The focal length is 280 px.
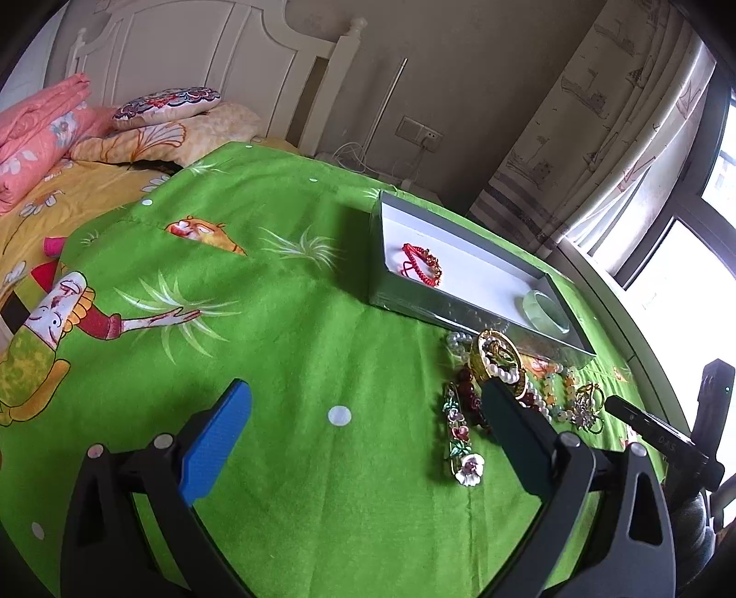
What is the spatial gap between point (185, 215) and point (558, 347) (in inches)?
14.84

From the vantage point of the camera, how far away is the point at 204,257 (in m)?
0.179

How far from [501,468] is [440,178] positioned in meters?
1.150

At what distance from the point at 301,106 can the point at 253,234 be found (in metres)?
0.927

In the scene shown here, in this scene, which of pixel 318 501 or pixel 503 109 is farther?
pixel 503 109

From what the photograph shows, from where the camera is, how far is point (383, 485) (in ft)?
0.400

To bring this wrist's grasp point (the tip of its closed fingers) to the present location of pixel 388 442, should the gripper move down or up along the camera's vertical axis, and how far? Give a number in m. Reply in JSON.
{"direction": "down", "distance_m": 0.041}

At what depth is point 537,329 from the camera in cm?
29.9

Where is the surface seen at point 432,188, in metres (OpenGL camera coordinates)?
(0.278, 0.484, -1.117)

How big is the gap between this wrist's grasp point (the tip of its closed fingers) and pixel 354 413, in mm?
32

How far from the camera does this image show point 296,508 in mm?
100

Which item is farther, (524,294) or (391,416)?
(524,294)

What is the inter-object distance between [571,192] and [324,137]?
886 millimetres

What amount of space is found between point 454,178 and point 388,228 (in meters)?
0.948

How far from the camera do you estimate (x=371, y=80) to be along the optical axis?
2.658 ft

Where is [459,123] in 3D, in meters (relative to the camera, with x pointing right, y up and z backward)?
(0.367, 0.709, -0.919)

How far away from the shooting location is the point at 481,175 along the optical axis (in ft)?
3.504

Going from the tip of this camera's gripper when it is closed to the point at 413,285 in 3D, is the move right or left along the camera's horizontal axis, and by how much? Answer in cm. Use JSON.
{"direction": "right", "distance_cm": 3.3}

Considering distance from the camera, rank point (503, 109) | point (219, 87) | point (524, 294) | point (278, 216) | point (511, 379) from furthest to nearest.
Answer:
point (503, 109) → point (219, 87) → point (524, 294) → point (278, 216) → point (511, 379)

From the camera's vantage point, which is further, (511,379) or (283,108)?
(283,108)

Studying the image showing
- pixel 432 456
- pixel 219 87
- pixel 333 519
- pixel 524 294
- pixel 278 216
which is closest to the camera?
pixel 333 519

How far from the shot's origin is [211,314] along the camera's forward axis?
15.1 centimetres

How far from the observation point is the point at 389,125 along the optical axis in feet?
3.068

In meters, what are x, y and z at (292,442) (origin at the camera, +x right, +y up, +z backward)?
(-0.036, -0.068, -0.122)

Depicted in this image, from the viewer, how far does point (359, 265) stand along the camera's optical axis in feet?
0.807

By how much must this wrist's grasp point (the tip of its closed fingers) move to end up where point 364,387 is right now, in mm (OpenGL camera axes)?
(-2, -15, -31)

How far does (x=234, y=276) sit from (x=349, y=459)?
137mm
